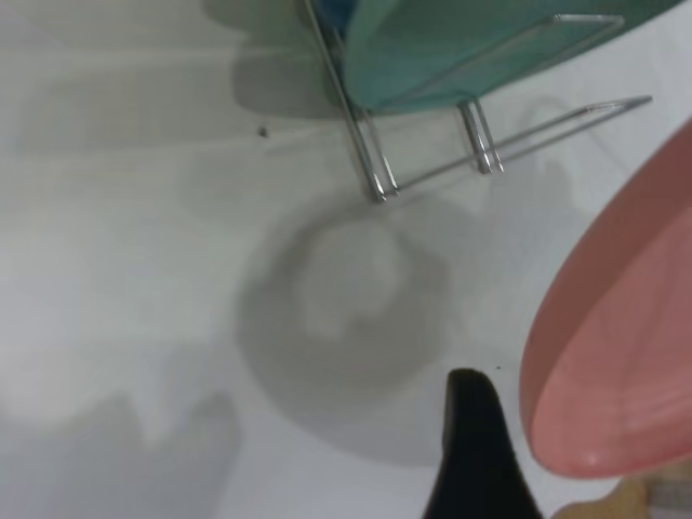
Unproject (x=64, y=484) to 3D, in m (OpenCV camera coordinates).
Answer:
(-0.096, 0.073, 0.223)

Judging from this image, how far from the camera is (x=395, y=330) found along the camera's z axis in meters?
0.315

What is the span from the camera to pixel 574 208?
0.417 meters

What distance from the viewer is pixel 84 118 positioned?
244 mm

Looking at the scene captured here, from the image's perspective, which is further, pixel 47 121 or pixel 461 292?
pixel 461 292

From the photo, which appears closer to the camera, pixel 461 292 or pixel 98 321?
pixel 98 321

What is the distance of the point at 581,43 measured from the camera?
30.8cm

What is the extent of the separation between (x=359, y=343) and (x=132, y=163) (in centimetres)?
12.4

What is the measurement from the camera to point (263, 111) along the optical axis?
29.0cm

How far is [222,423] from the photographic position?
25.8cm

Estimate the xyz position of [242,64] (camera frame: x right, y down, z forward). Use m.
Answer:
(-0.048, -0.088, 0.288)

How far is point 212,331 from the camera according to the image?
26.1 cm

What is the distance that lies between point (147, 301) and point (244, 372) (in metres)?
0.048

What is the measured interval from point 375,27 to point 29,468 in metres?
0.182

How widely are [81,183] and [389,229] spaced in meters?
0.143

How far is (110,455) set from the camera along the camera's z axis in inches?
9.17

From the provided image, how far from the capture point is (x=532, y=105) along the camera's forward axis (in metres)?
0.406

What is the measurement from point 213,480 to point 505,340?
0.178 metres

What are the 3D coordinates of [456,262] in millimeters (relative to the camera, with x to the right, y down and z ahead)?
(54, -3, 348)

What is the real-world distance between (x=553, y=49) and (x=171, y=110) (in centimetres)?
17.2
